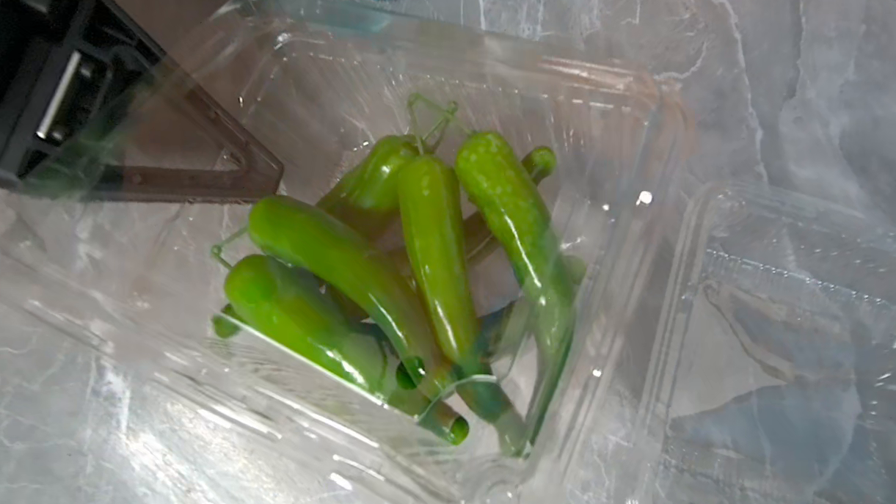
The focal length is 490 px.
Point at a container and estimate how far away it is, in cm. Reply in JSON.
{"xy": [310, 69], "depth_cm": 25.5}
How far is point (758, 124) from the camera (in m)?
0.260
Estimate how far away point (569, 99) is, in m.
0.258
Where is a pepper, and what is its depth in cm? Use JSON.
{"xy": [491, 172], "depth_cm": 17.9}
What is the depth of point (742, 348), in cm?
24.2
